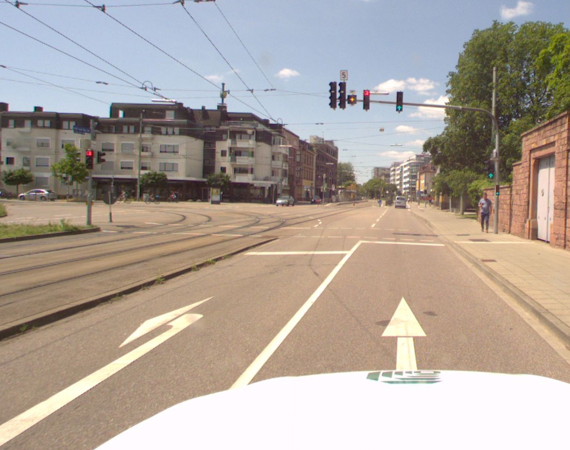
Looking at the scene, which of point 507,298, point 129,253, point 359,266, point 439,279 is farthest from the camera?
point 129,253

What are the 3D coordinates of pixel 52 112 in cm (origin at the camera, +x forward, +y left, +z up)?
(7565, 3216, 1641)

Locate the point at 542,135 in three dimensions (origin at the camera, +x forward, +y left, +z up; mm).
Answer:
(13278, -8393, 2880)

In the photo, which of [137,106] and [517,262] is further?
[137,106]

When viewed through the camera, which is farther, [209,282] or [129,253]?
[129,253]

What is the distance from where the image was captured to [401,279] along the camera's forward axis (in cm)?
810

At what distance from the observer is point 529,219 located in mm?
14694

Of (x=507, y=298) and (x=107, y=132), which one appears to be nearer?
(x=507, y=298)

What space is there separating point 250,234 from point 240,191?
6165 centimetres

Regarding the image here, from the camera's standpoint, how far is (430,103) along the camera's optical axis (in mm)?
18143

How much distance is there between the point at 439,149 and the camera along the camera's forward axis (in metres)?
28.8

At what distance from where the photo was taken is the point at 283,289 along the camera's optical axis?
7.62 m

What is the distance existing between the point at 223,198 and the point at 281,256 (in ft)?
213

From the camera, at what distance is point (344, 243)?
14.1 m

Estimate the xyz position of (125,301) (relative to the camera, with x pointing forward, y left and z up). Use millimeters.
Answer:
(7346, 2137, -1049)

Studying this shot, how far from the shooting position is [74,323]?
20.7ft

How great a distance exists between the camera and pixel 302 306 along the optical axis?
255 inches

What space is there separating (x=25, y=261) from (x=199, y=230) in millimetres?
8610

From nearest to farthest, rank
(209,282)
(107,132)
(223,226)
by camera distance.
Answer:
(209,282), (223,226), (107,132)

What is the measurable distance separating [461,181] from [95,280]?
39626 mm

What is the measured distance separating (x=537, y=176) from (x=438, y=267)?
8.17 metres

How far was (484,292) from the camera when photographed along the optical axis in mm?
6686

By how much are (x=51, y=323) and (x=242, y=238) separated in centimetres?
990
